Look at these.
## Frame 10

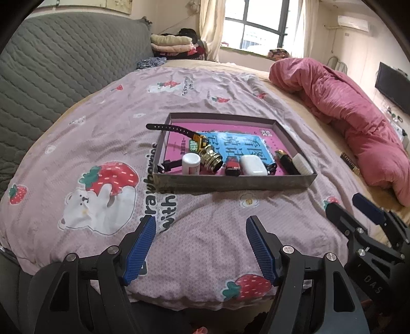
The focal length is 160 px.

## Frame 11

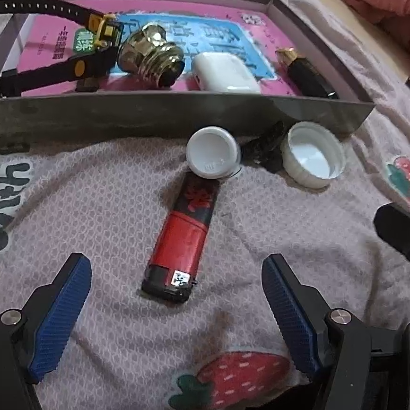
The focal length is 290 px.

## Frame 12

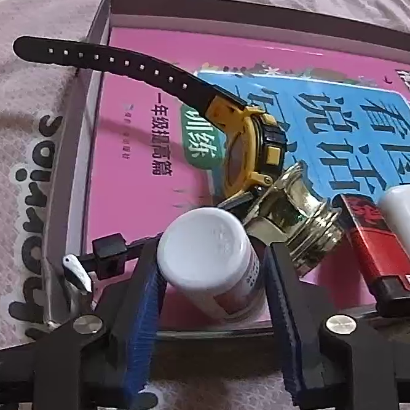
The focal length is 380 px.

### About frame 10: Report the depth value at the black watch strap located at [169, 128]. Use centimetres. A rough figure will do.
I'd estimate 31 centimetres.

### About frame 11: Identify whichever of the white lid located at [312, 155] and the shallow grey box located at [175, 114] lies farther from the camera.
the white lid

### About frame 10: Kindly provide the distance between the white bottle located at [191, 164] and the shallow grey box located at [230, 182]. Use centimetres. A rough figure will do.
Just about 7 centimetres.

